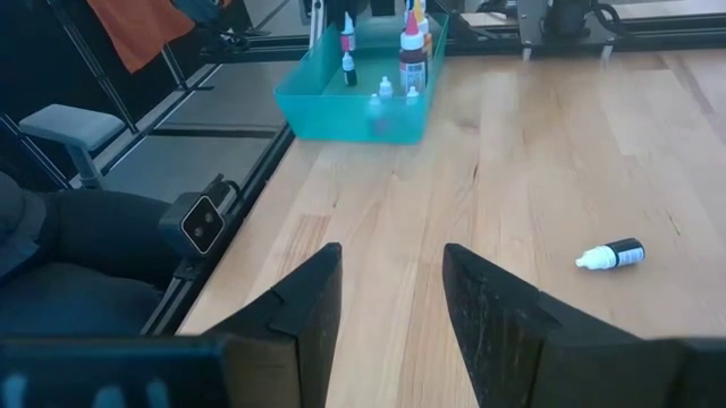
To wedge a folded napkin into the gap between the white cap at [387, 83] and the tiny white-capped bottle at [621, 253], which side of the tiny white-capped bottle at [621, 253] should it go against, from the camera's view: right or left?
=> left
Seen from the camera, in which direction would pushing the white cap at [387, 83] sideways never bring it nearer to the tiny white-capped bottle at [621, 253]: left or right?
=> left
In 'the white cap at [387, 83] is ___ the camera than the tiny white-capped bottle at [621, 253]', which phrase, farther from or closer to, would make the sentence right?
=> farther from
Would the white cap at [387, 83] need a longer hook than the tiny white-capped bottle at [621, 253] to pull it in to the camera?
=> yes
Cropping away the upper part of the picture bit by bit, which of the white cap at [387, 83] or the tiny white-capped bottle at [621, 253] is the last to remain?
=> the tiny white-capped bottle
